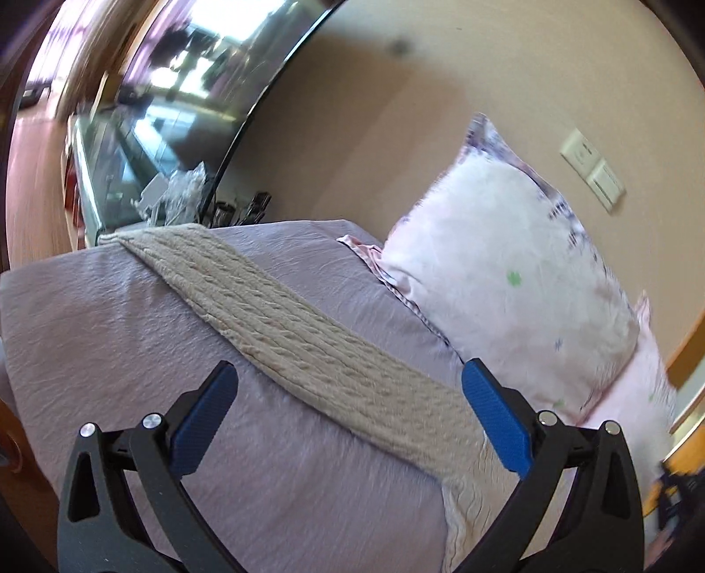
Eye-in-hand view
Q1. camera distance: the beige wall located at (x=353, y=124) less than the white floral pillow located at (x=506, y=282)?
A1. No

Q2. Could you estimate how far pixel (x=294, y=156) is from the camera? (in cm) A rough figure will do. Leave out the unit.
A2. 64

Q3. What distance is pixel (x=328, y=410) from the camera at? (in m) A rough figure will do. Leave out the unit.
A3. 0.18

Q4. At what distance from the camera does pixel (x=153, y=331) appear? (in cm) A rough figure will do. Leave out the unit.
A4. 14

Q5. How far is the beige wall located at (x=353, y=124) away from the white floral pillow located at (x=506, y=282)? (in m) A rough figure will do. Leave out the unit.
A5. 0.49

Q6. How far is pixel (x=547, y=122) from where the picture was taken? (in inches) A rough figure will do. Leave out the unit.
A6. 15

